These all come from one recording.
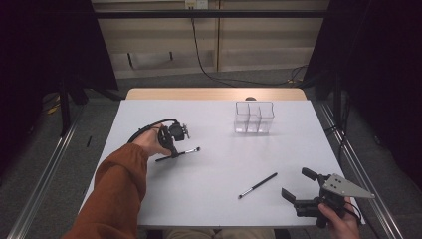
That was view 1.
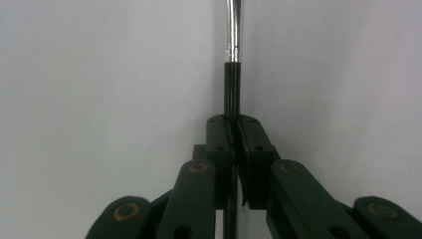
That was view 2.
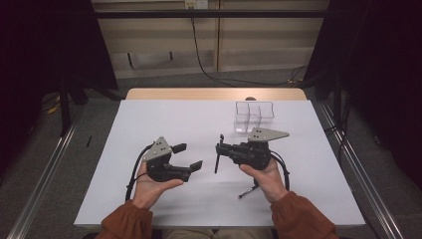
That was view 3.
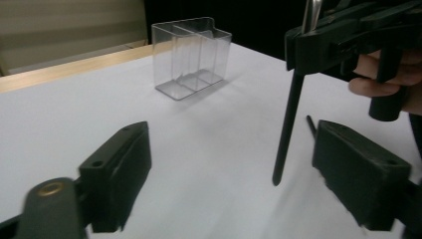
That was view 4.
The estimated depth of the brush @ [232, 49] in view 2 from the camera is 93 millimeters.
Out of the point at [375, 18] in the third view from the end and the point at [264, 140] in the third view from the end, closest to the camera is the point at [264, 140] in the third view from the end.
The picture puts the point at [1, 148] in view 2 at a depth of 107 millimeters.
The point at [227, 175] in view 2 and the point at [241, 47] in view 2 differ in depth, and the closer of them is the point at [227, 175] in view 2.
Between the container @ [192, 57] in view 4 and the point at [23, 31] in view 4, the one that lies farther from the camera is the point at [23, 31] in view 4.
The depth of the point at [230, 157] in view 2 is 70 millimeters.
